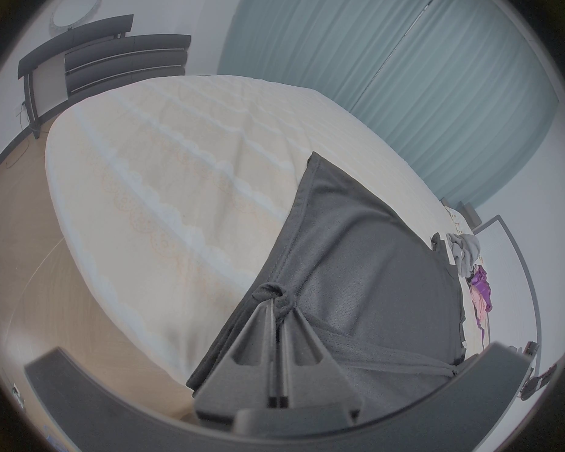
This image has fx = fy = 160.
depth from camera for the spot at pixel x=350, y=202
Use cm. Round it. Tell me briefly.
The spot at pixel x=350, y=202 sits 22 centimetres from the camera.
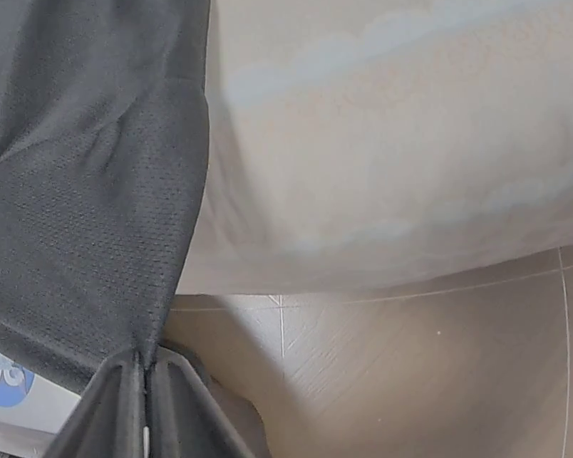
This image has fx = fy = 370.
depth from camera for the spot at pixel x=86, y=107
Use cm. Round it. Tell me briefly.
The spot at pixel x=86, y=107 sits 13 centimetres from the camera.
